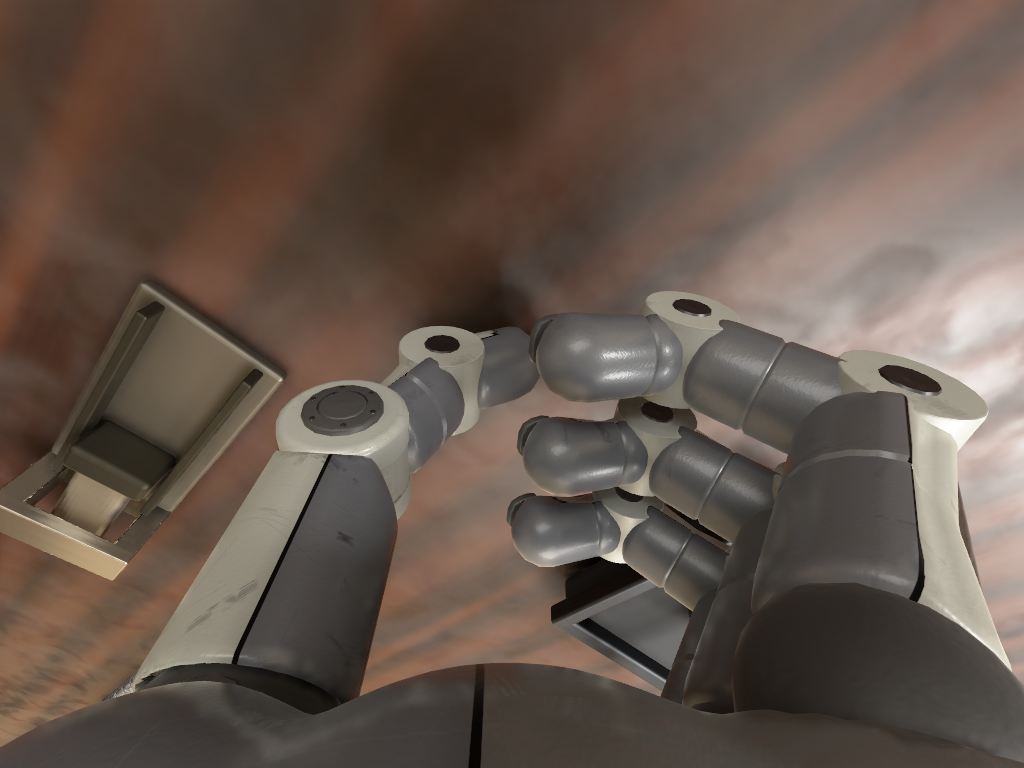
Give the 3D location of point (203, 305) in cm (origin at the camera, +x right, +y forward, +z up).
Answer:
(-11.3, 16.4, 2.9)

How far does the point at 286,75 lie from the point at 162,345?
4.23 inches

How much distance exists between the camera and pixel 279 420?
0.324 feet

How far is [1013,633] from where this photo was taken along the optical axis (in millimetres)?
254

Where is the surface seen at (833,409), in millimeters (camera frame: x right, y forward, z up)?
(56, 78, -4)

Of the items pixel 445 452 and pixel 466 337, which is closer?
pixel 466 337

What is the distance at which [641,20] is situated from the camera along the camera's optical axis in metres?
0.113

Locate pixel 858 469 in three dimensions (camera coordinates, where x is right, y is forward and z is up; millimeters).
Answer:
(47, 61, -12)

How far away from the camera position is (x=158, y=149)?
136 millimetres

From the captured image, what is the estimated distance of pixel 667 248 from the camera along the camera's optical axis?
14.5 centimetres

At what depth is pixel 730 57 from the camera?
0.117 metres

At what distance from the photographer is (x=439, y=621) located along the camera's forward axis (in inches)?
10.91

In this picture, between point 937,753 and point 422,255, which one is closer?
point 937,753

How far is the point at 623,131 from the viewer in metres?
0.127

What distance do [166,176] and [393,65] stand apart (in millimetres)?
81

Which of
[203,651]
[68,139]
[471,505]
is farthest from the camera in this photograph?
[471,505]

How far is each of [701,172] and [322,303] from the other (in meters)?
0.131

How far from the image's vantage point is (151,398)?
18.2 cm

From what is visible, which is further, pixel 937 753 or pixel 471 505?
pixel 471 505

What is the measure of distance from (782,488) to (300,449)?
89mm

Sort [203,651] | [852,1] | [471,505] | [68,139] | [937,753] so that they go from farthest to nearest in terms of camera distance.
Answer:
[471,505]
[68,139]
[852,1]
[203,651]
[937,753]

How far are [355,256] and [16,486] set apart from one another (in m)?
0.181

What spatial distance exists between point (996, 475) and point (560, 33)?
0.797ft
